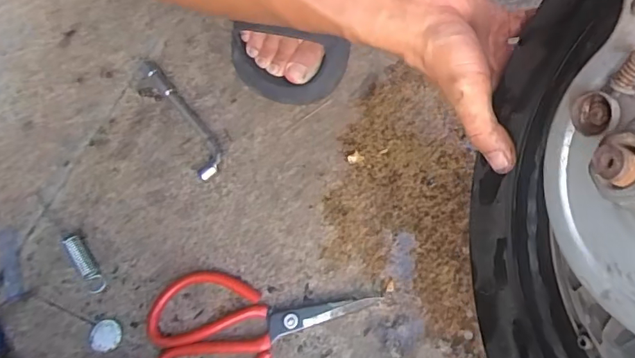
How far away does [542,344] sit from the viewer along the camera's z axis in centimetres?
26.5

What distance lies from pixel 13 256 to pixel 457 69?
41.2 cm

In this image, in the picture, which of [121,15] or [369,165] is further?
[121,15]

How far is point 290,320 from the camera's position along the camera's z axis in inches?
16.92

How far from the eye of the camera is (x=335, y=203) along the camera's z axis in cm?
46.8

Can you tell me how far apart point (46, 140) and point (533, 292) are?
452 mm

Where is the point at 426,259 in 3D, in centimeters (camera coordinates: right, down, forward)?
(10.0, 7.2, 44.6)

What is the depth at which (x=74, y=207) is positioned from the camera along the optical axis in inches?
18.98

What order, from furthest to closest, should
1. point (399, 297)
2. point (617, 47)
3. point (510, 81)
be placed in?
1. point (399, 297)
2. point (510, 81)
3. point (617, 47)

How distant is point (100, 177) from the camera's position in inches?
19.31

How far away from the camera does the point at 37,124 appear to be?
508 millimetres

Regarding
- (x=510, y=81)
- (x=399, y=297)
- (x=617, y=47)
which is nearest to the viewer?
(x=617, y=47)

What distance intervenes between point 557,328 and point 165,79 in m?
0.414

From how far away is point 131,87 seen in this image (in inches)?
20.33

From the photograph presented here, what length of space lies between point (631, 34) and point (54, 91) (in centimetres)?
50.8

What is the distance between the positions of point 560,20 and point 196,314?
1.205 feet

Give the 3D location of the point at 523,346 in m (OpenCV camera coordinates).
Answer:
(0.116, 0.093, 0.273)

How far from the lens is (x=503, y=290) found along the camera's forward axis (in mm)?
291

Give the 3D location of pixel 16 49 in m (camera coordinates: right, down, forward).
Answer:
(-0.303, -0.133, 0.531)

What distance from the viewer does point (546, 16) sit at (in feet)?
0.937

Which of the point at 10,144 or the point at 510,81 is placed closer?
the point at 510,81

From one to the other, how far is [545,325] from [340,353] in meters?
0.205

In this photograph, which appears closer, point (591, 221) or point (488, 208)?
point (591, 221)
